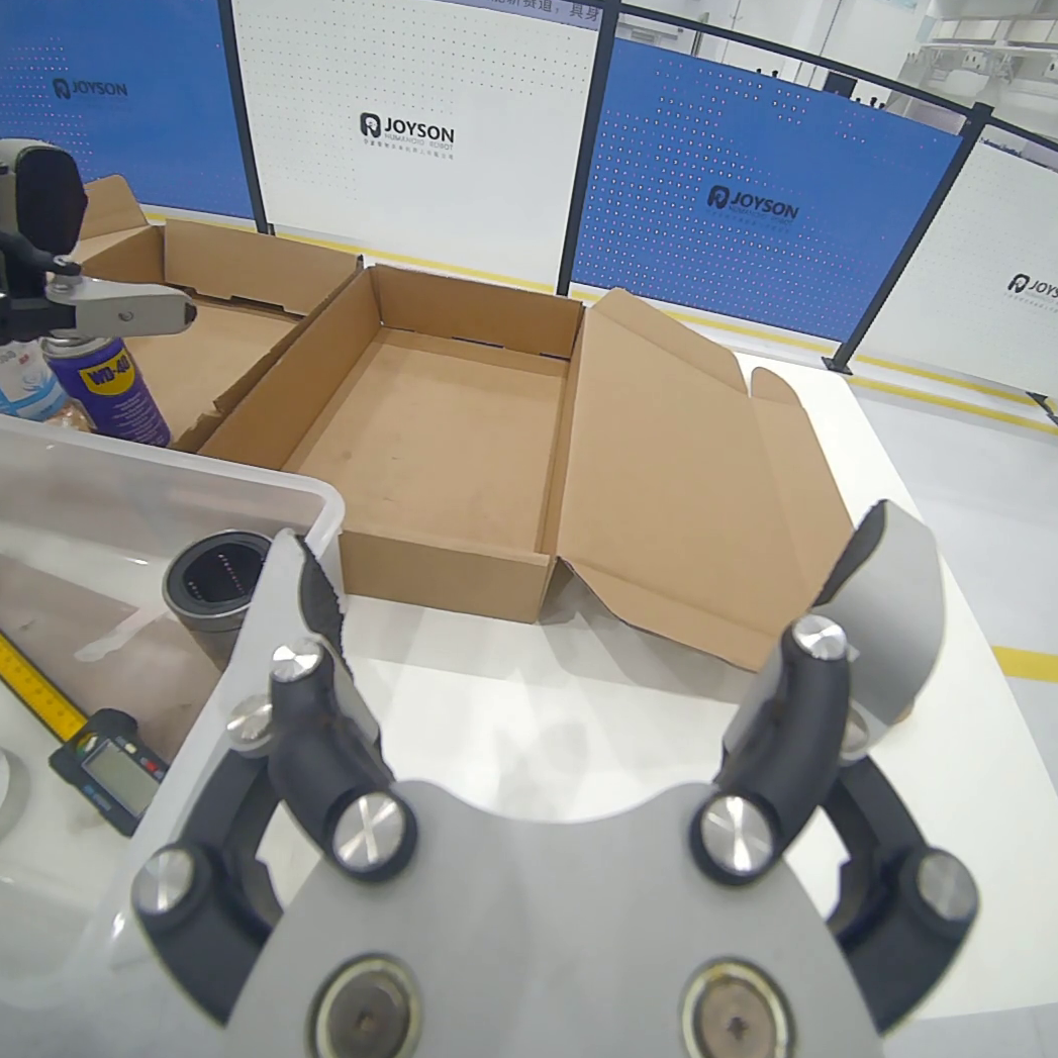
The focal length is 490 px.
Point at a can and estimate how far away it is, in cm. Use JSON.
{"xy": [99, 371], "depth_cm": 28.4}
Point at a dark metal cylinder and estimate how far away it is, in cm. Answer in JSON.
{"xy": [211, 582], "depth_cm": 23.1}
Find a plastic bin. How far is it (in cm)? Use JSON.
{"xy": [44, 511], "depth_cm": 26.8}
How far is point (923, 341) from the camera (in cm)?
232.0
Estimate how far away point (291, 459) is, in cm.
36.2
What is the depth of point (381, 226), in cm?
227.0
